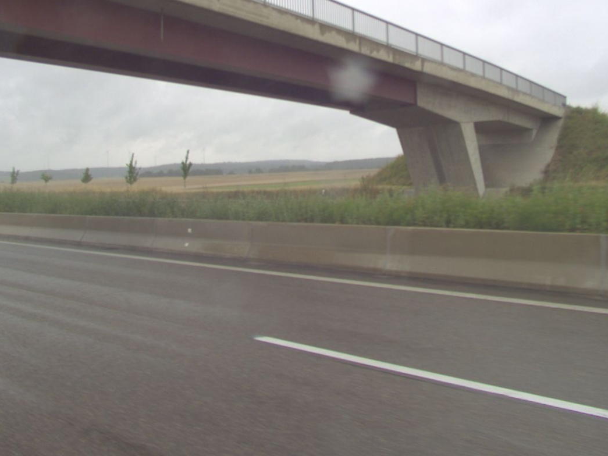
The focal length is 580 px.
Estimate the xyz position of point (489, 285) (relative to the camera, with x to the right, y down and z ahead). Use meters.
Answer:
(2.89, 0.86, 9.29)

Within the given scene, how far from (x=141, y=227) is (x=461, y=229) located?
9029mm

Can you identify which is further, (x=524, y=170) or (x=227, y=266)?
(x=524, y=170)

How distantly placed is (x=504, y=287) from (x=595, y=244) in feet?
4.62

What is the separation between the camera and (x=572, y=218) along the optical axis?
905 cm

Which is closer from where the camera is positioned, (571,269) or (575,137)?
(571,269)

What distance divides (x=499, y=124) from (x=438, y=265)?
31.1 metres

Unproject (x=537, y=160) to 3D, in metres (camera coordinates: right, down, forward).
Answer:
(15.35, -4.36, 38.61)

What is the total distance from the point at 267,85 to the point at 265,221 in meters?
12.2

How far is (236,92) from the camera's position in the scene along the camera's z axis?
23554mm

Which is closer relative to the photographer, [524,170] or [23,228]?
[23,228]

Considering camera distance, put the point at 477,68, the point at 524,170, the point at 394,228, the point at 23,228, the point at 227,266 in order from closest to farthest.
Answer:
the point at 394,228, the point at 227,266, the point at 23,228, the point at 477,68, the point at 524,170

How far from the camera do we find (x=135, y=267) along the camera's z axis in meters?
11.7

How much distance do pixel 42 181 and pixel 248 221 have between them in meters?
69.0

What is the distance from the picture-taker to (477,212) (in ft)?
33.1

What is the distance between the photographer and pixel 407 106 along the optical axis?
28262 millimetres

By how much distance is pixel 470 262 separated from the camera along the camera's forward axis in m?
9.62

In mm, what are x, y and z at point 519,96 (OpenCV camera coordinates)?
(12819, -7653, 34779)

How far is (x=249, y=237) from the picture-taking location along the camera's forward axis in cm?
1296

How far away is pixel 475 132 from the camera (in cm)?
3297

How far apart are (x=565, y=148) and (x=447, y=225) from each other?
31.9 metres

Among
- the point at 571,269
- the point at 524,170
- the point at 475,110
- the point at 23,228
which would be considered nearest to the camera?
the point at 571,269

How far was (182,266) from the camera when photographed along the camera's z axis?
39.0 ft
